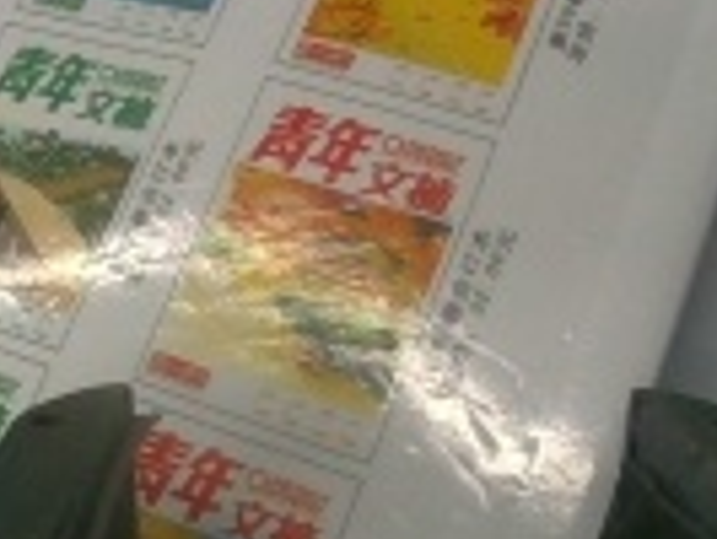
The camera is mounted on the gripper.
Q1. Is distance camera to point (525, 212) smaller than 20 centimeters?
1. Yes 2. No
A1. 1. Yes

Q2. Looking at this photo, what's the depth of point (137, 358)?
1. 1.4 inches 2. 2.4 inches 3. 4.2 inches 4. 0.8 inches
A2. 3. 4.2 inches

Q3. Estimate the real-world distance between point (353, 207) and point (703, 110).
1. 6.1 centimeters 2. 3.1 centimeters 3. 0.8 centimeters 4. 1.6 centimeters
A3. 2. 3.1 centimeters

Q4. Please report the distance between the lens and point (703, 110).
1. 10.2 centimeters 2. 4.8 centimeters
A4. 1. 10.2 centimeters

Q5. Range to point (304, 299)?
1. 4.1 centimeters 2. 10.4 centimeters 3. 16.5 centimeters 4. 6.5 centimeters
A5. 2. 10.4 centimeters

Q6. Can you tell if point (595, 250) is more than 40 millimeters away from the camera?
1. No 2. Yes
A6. 2. Yes

